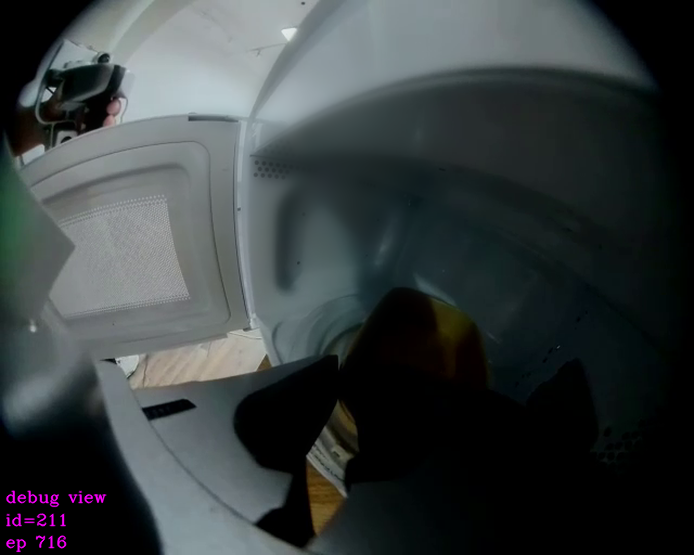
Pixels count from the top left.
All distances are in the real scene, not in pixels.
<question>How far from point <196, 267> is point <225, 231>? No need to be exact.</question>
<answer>5cm</answer>
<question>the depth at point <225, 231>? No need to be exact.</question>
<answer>12cm</answer>
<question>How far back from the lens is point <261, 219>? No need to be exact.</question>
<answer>13cm</answer>
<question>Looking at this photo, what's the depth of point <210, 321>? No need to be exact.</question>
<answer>15cm</answer>
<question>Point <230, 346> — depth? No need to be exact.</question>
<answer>89cm</answer>
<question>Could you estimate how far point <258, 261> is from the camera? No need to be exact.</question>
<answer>15cm</answer>
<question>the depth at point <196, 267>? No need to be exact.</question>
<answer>12cm</answer>
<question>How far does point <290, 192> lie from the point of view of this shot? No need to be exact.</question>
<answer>13cm</answer>
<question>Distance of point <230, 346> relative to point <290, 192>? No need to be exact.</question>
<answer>118cm</answer>
